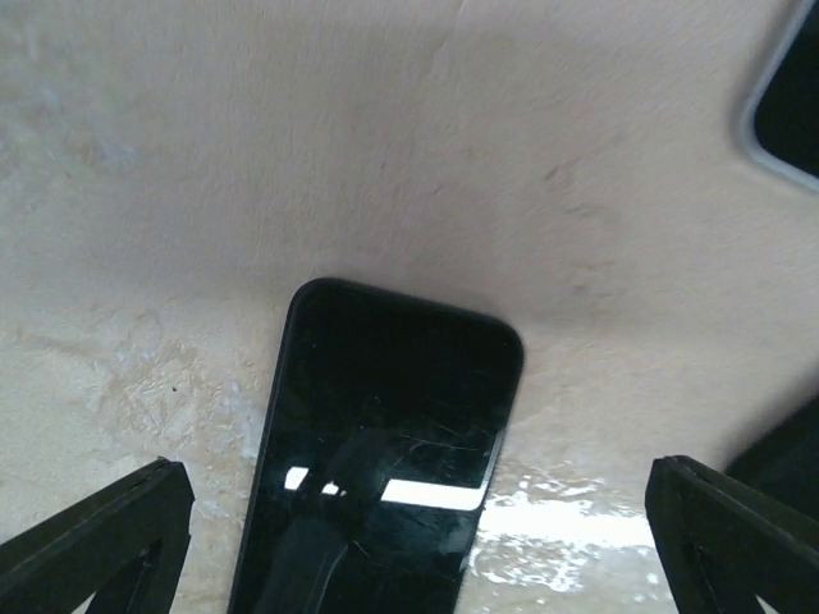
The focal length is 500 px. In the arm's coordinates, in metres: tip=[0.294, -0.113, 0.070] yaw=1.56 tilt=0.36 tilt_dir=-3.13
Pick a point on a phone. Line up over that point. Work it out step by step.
Phone: pixel (397, 384)
Where the gripper would land: (419, 406)
Gap right in the image ≈ -0.007 m
Gap up in the image ≈ 0.007 m
Image right, in the arm's axes = (cos(yaw), sin(yaw)) = (cos(1.56), sin(1.56)) = (0.011, 1.000)
Image up, in the arm's axes = (-sin(yaw), cos(yaw)) = (-1.000, 0.011)
Move = gap right · image right + gap up · image up = -0.007 · (0.011, 1.000) + 0.007 · (-1.000, 0.011) = (-0.007, -0.007) m
Target = tip + move = (0.294, -0.113) + (-0.007, -0.007) = (0.287, -0.120) m
Distance to move = √((-0.007)² + (-0.007)²) = 0.010 m
Lined up to begin with (within 0.02 m)? 0.010 < 0.02, so yes
